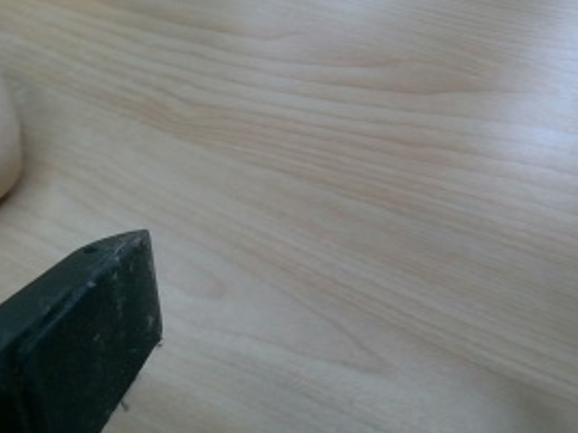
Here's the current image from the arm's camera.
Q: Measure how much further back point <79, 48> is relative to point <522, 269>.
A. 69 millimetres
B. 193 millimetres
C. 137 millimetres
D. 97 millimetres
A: D
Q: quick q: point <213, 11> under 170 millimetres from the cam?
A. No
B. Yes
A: A
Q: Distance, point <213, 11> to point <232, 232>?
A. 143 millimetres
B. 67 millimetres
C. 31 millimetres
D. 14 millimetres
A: A
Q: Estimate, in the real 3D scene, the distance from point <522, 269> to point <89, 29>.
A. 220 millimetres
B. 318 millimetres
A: A
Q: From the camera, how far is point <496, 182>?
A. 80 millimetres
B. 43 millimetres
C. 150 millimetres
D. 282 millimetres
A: C
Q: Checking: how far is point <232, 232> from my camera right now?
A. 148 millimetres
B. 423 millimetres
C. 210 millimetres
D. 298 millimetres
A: A
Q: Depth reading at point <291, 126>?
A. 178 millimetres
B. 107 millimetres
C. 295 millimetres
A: A
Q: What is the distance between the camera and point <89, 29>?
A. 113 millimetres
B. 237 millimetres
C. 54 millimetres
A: B
